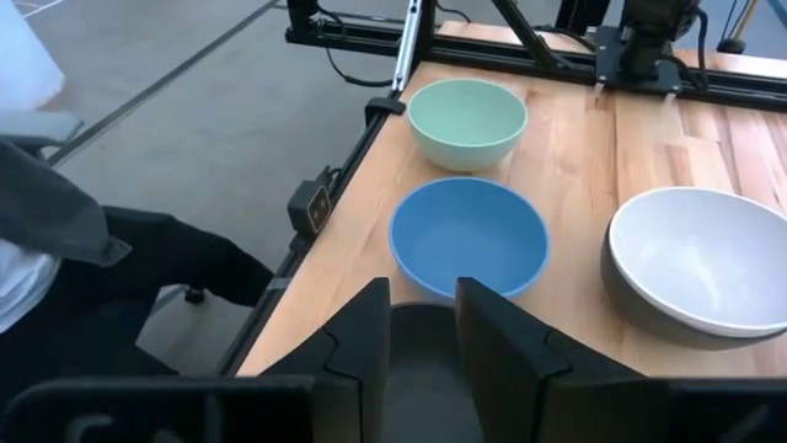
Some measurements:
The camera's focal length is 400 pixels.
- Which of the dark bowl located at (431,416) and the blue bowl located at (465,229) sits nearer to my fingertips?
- the dark bowl
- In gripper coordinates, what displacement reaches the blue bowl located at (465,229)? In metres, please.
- right by 0.072 meters, down by 0.107 meters, forward by 0.321 meters
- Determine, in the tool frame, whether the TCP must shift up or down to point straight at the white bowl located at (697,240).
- down
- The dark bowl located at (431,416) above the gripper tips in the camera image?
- no
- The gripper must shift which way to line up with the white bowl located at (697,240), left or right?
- right
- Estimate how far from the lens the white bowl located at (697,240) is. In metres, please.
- 0.391 meters
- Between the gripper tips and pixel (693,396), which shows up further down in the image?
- pixel (693,396)
